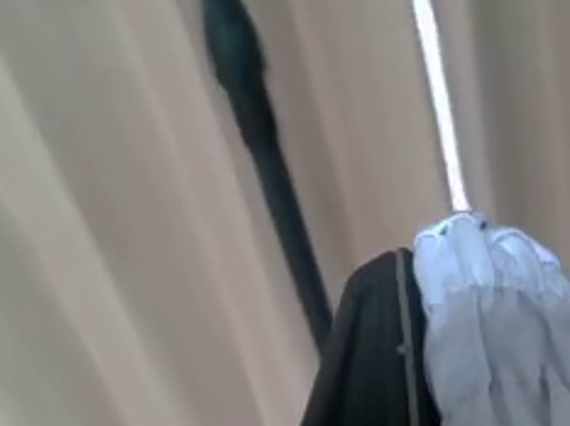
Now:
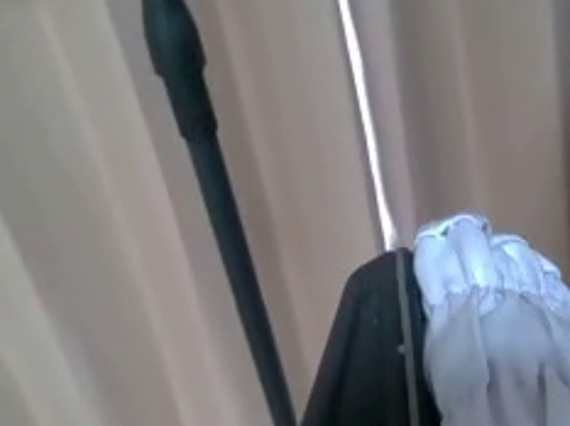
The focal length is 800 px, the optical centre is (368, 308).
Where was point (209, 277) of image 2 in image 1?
[281, 267]
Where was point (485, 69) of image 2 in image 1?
[569, 50]
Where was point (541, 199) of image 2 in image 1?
out of view
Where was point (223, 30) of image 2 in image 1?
[294, 16]
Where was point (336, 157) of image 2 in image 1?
[410, 145]
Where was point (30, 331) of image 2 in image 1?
[108, 318]
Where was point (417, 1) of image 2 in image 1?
out of view
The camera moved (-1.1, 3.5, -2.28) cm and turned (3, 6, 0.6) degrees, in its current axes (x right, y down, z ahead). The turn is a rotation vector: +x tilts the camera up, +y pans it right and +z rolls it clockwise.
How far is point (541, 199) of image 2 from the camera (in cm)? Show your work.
Same point in image 1: out of view, so can't triangulate
Estimated depth ≈ 90.7 cm
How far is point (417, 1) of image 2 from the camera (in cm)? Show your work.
Same point in image 1: out of view, so can't triangulate
Estimated depth ≈ 76.1 cm
